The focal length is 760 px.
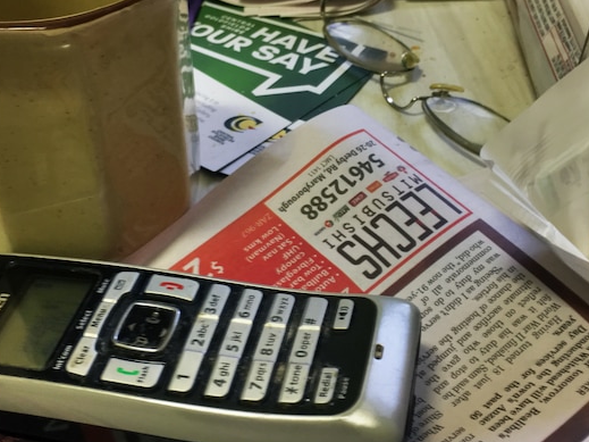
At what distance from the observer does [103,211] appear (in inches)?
12.0

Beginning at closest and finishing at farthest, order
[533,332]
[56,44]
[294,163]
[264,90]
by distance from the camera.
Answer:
[56,44]
[533,332]
[294,163]
[264,90]

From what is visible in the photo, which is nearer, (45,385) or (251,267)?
(45,385)

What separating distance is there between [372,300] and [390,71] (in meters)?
0.21

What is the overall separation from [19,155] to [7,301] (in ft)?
0.18

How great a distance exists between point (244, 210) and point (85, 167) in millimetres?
86

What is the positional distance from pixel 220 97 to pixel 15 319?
0.19 metres

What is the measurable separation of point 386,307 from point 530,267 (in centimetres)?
8

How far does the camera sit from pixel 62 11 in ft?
1.16

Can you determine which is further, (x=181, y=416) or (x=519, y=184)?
(x=519, y=184)

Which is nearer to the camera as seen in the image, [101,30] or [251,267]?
[101,30]

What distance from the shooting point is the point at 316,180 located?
1.18 ft

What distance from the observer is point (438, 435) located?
265 millimetres

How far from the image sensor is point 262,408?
0.25 metres

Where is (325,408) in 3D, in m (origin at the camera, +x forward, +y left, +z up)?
(0.25, -0.01, -0.06)

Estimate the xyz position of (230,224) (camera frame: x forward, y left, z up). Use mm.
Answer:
(344, 29, -1)

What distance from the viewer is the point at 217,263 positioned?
0.33 m

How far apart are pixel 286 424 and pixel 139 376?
0.05 metres

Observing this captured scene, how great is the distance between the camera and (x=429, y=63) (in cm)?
46

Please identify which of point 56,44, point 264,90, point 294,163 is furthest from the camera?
point 264,90

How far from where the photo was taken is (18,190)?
29 centimetres

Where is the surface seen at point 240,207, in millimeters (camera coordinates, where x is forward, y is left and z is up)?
(352, 25, 6)

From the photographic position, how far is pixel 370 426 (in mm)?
240
